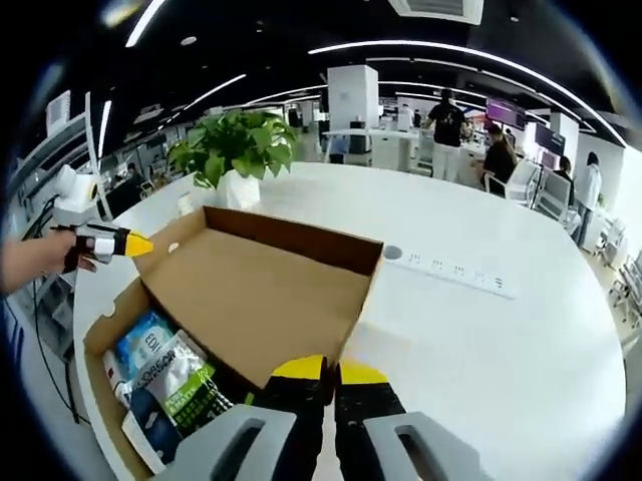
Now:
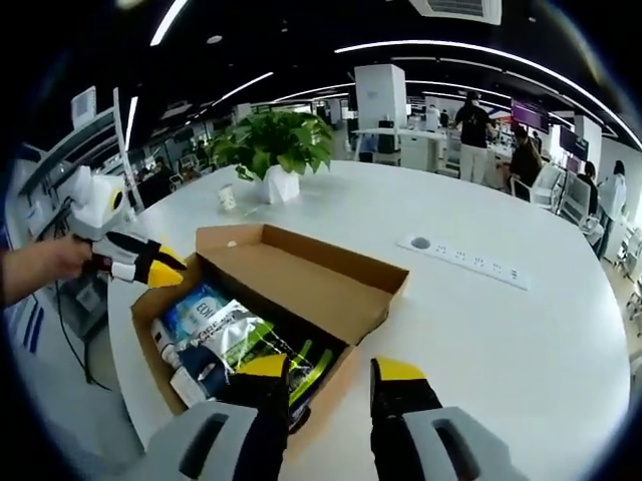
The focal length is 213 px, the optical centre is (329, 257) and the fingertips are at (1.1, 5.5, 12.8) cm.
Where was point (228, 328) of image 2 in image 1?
[169, 370]
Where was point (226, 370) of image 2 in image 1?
[168, 420]
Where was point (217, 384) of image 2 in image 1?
[161, 436]
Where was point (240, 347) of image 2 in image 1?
[180, 394]
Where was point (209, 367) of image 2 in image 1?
[153, 415]
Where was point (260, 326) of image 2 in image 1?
[200, 369]
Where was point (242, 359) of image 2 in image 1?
[183, 409]
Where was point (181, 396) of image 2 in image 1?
[132, 443]
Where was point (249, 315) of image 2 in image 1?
[189, 354]
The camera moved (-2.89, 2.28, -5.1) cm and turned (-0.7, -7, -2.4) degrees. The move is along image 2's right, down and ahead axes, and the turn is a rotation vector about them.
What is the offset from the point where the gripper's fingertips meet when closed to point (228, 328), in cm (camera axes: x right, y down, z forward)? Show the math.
Match in image 1: (169, 370)
Lens distortion: too large to triangulate
Depth ≈ 21.7 cm
Right of the camera ≈ -11.7 cm
Down from the camera ≈ 8.1 cm
From the fingertips = (right, down, depth) - fingertips = (-11.7, 8.1, 21.7) - (1.1, 5.5, 12.8) = (-12.8, 2.6, 8.9) cm
Between the fingers? no
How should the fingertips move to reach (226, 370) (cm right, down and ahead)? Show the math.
Match in image 1: (168, 420)
Lens distortion: too large to triangulate
Depth ≈ 16.9 cm
Right of the camera ≈ -10.1 cm
Down from the camera ≈ 11.0 cm
From the fingertips = (right, down, depth) - fingertips = (-10.1, 11.0, 16.9) - (1.1, 5.5, 12.8) = (-11.2, 5.5, 4.1) cm
Between the fingers? no
